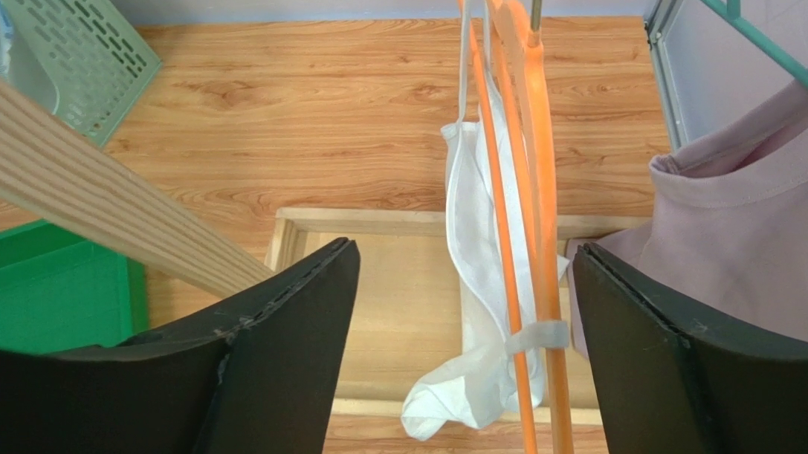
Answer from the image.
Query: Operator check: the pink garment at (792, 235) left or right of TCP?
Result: right
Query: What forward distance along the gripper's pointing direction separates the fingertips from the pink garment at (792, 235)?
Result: 0.077 meters
